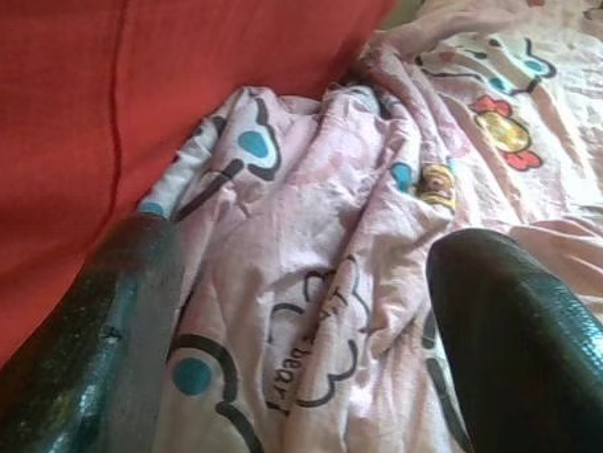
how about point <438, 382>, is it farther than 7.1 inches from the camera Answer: yes
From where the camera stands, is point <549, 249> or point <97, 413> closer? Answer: point <97, 413>
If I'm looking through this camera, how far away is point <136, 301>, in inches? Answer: about 2.8 inches
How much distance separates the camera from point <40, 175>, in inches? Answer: about 8.1 inches
